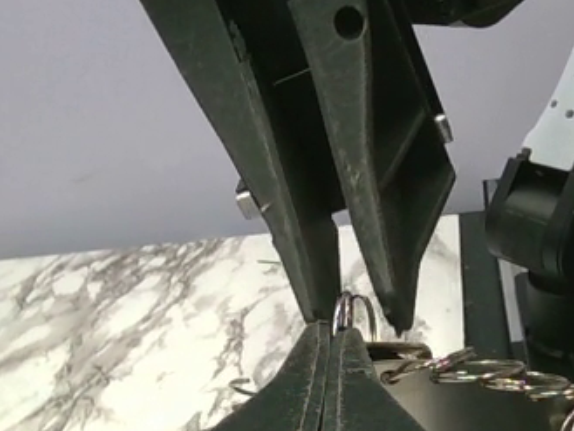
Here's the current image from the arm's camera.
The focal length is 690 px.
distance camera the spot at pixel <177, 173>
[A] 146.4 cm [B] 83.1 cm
B
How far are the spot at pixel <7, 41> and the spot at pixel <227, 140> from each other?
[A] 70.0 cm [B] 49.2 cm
A
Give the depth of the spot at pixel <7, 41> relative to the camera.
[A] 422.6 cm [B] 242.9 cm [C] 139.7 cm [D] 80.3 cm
D
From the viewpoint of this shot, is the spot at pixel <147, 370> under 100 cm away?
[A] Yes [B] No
A
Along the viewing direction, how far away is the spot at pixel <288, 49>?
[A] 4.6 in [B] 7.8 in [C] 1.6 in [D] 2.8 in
B
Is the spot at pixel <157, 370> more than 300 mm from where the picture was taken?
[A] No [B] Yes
B
